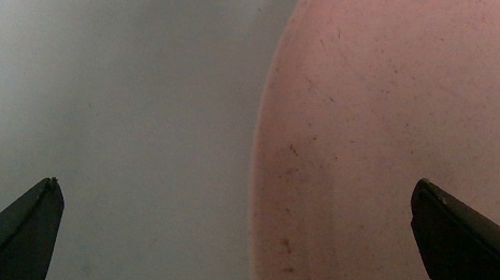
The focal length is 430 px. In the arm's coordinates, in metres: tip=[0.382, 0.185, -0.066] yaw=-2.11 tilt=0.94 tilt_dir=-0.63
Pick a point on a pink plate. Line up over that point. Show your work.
Pink plate: pixel (404, 130)
Spot straight below the gripper: (211, 196)
Gap right in the picture ≈ 0.060 m
Gap up in the picture ≈ 0.022 m
Picture right, in the arm's axes = (cos(yaw), sin(yaw)) = (cos(-2.11), sin(-2.11)) = (-0.513, -0.858)
Picture up, in the arm's axes = (-sin(yaw), cos(yaw)) = (0.858, -0.513)
Move = gap right · picture right + gap up · picture up = 0.060 · (-0.513, -0.858) + 0.022 · (0.858, -0.513) = (-0.012, -0.063) m
Goal = tip + move = (0.382, 0.185) + (-0.012, -0.063) = (0.370, 0.122) m
Length of the move = √((-0.012)² + (-0.063)²) = 0.064 m
Already lined up (within 0.02 m)? 0.064 ≥ 0.02, so no
